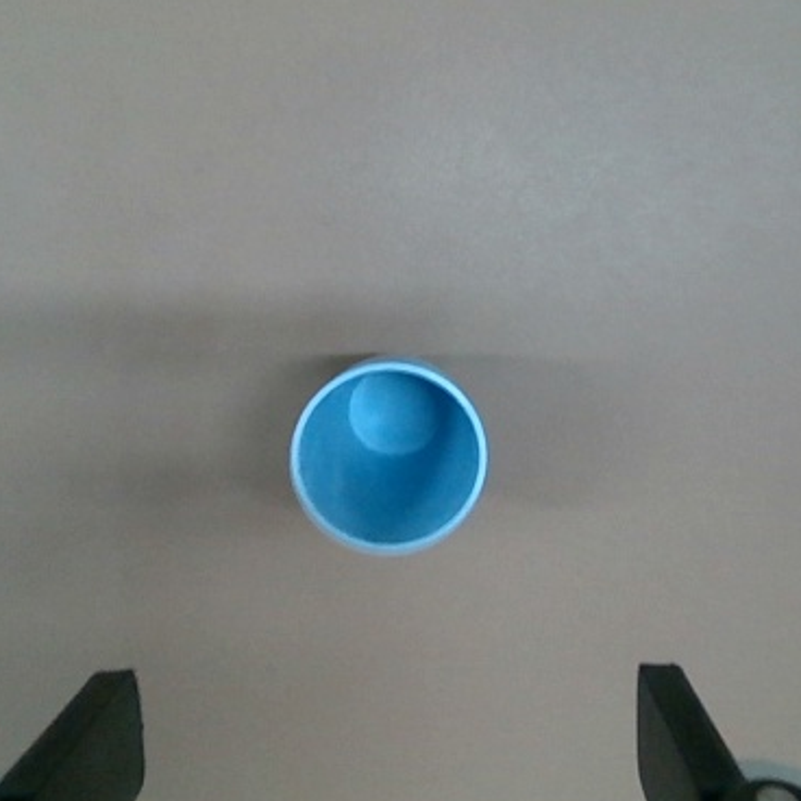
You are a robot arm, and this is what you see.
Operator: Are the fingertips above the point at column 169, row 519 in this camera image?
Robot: No
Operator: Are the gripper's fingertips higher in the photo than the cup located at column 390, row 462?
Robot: No
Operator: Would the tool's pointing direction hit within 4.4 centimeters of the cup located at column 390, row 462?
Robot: Yes
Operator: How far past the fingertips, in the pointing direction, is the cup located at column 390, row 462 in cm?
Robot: 25.7
